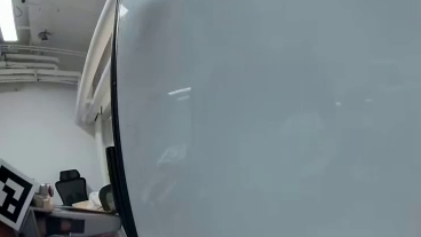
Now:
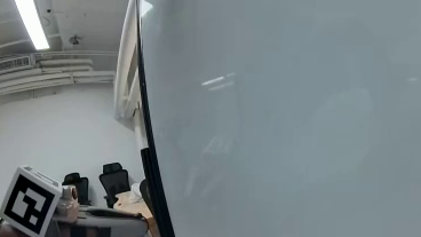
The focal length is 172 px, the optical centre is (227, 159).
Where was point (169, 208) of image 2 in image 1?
[133, 211]
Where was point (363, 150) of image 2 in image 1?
[306, 151]
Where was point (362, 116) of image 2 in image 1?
[305, 123]
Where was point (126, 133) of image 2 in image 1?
[86, 139]
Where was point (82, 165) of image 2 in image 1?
[40, 170]
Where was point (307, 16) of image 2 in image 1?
[266, 41]
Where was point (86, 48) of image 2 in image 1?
[53, 45]
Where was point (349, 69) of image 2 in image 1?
[296, 85]
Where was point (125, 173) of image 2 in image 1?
[82, 181]
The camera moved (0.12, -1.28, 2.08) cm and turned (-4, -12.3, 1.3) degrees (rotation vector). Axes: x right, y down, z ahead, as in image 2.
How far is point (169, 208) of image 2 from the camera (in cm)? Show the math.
In image 1: (133, 211)
Lens distortion: too large to triangulate
Depth ≈ 29.6 cm
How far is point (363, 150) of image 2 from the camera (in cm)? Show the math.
In image 1: (306, 151)
Lens distortion: too large to triangulate
Depth ≈ 10.7 cm
